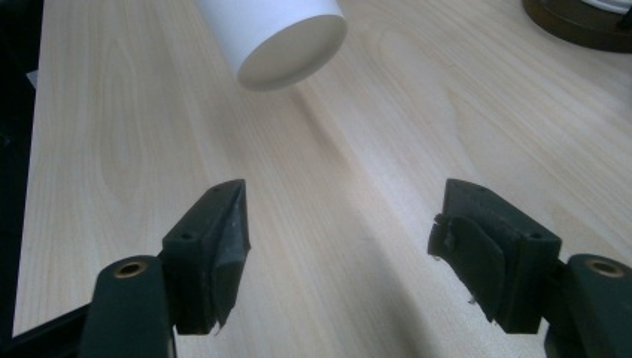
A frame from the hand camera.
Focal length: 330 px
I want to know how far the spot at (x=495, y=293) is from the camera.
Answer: roughly 74 millimetres
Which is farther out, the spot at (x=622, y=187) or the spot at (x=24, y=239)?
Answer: the spot at (x=24, y=239)
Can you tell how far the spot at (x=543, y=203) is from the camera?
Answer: roughly 148 millimetres
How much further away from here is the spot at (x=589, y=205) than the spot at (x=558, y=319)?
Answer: roughly 80 millimetres
